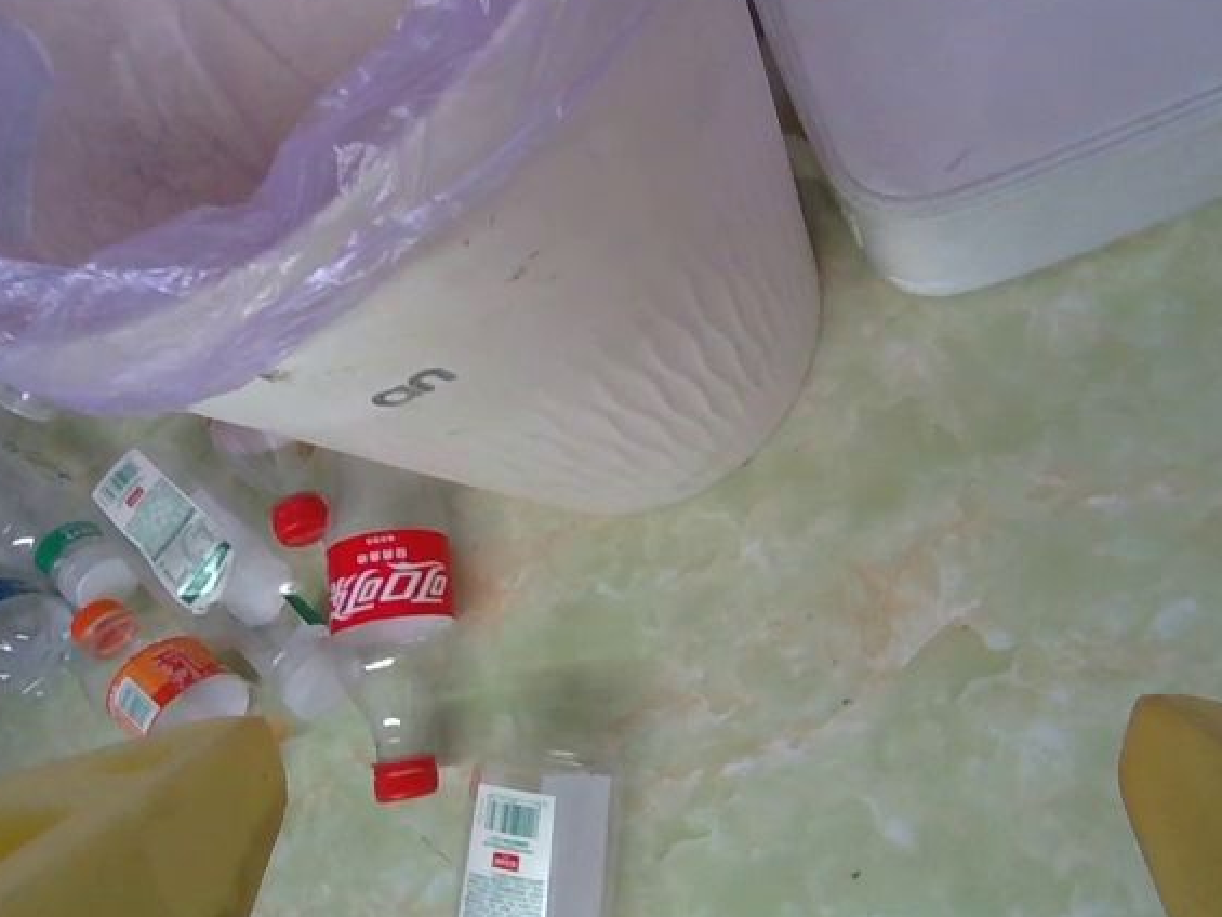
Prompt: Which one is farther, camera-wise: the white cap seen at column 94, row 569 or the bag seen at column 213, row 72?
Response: white cap

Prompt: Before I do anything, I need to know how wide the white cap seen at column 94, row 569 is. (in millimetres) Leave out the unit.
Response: 43

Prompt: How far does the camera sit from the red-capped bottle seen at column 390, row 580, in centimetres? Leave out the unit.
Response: 41.6

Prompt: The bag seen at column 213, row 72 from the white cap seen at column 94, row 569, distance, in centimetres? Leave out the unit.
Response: 32.8

